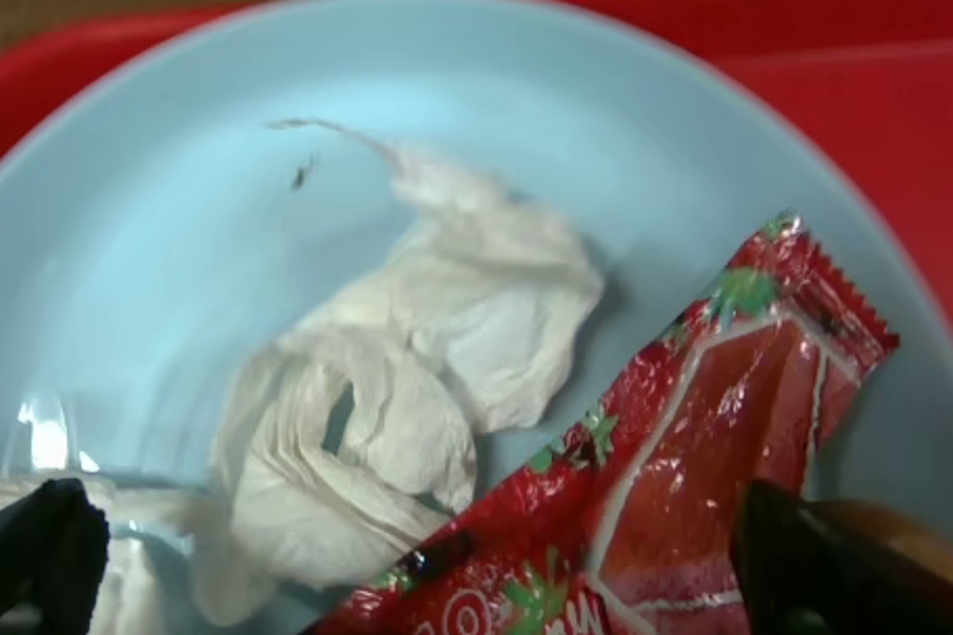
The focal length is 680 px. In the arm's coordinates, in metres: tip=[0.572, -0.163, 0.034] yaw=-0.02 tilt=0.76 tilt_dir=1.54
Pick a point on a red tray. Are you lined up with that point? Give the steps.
Red tray: at (912, 53)
Spot straight below the gripper: (412, 512)
Error right in the picture ≈ 0.116 m
Error up in the picture ≈ 0.101 m
Picture right, in the arm's axes = (cos(yaw), sin(yaw)) = (cos(-0.02), sin(-0.02)) = (1.000, -0.020)
Picture up, in the arm's axes = (-sin(yaw), cos(yaw)) = (0.020, 1.000)
Move = error right × picture right + error up × picture up = 0.116 × (1.000, -0.020) + 0.101 × (0.020, 1.000) = (0.118, 0.099) m
Target = tip + move = (0.572, -0.163) + (0.118, 0.099) = (0.690, -0.064) m
Distance to move = √(0.118² + 0.099²) = 0.154 m
Lined up (within 0.02 m)? 0.154 ≥ 0.02, so no
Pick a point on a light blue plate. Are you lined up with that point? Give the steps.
Light blue plate: at (136, 251)
Spot straight below the gripper: (412, 512)
Error right in the picture ≈ -0.056 m
Error up in the picture ≈ 0.049 m
Picture right, in the arm's axes = (cos(yaw), sin(yaw)) = (cos(-0.02), sin(-0.02)) = (1.000, -0.020)
Picture up, in the arm's axes = (-sin(yaw), cos(yaw)) = (0.020, 1.000)
Move = error right × picture right + error up × picture up = -0.056 × (1.000, -0.020) + 0.049 × (0.020, 1.000) = (-0.055, 0.050) m
Target = tip + move = (0.572, -0.163) + (-0.055, 0.050) = (0.517, -0.113) m
Distance to move = √((-0.055)² + 0.050²) = 0.074 m
Lined up (within 0.02 m)? 0.074 ≥ 0.02, so no
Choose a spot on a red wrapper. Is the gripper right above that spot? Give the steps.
Red wrapper: at (577, 562)
Spot straight below the gripper: (412, 512)
Error right in the picture ≈ 0.025 m
Error up in the picture ≈ -0.006 m
Picture right, in the arm's axes = (cos(yaw), sin(yaw)) = (cos(-0.02), sin(-0.02)) = (1.000, -0.020)
Picture up, in the arm's axes = (-sin(yaw), cos(yaw)) = (0.020, 1.000)
Move = error right × picture right + error up × picture up = 0.025 × (1.000, -0.020) + (-0.006) × (0.020, 1.000) = (0.025, -0.007) m
Target = tip + move = (0.572, -0.163) + (0.025, -0.007) = (0.597, -0.170) m
Distance to move = √(0.025² + (-0.007)²) = 0.026 m
Lined up (within 0.02 m)? 0.026 ≥ 0.02, so no
